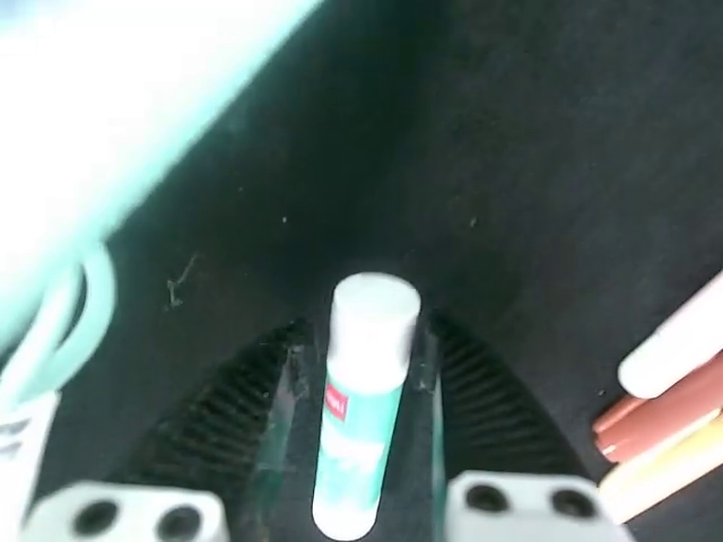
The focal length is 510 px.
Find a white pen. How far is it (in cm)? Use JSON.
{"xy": [678, 339], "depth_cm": 13.1}
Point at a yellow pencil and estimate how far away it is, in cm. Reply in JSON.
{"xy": [667, 463], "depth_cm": 14.8}
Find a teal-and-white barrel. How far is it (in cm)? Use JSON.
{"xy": [363, 385], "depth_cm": 11.9}
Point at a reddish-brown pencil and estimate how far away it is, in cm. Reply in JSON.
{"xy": [662, 408], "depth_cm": 14.1}
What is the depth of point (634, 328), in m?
0.135
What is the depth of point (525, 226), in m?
0.122
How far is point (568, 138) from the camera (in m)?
0.111
